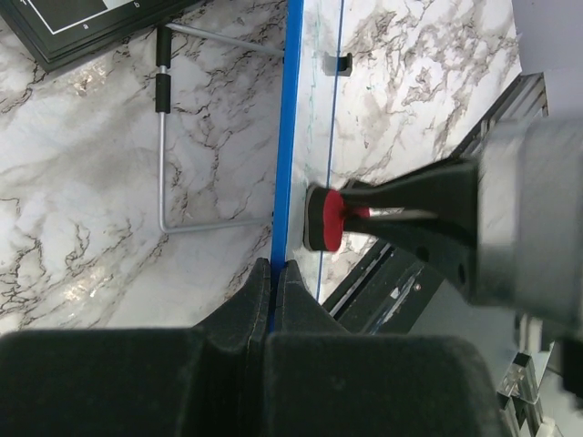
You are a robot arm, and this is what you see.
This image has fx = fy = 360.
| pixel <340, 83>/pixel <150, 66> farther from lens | pixel <340, 83> |
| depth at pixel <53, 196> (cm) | 22.5 |
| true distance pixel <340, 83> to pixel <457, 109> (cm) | 23.8 |
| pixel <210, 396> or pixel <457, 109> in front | pixel <210, 396> |
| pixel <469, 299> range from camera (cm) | 12.8 |
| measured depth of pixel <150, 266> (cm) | 26.9 |
